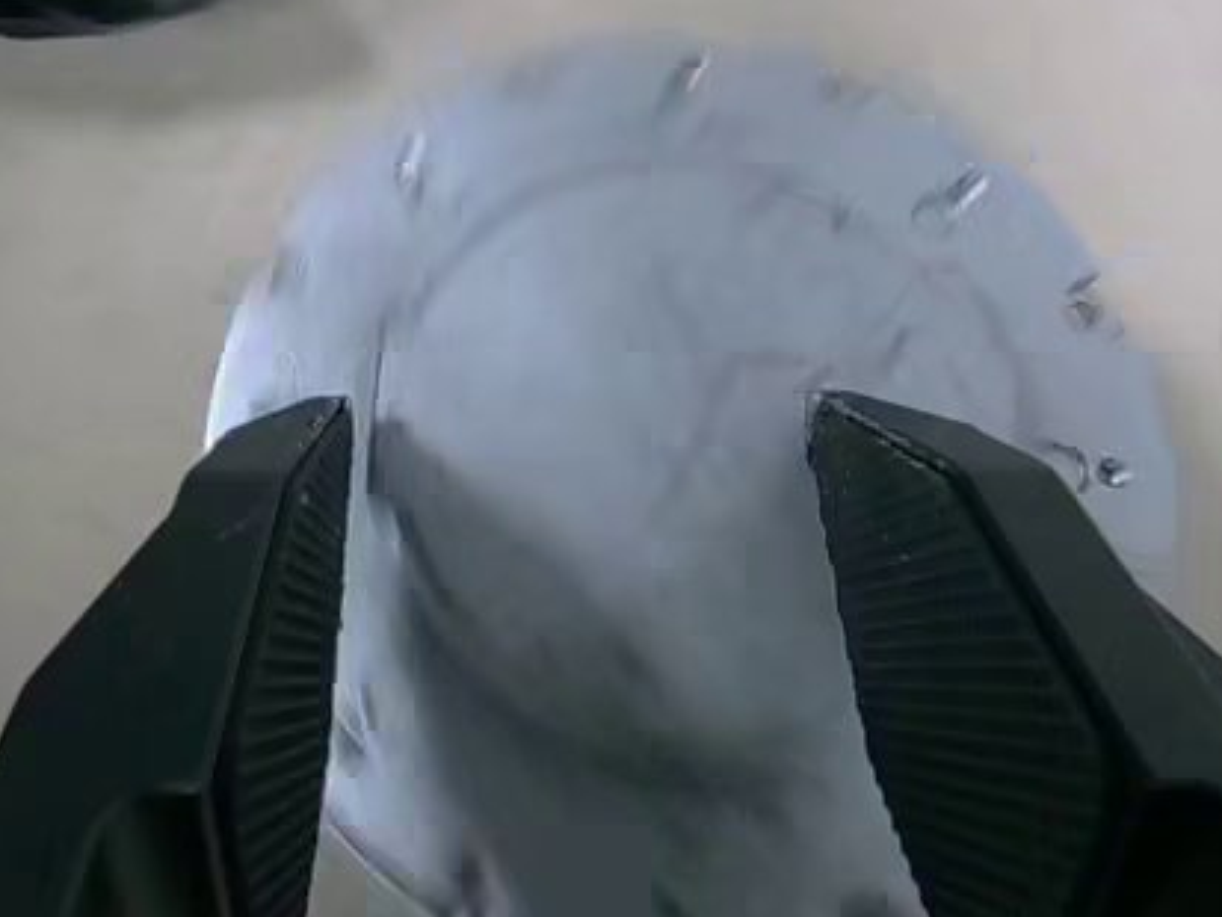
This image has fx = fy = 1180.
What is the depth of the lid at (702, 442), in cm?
10.8
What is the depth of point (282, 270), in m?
0.11
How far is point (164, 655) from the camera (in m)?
0.07
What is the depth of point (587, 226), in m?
0.11
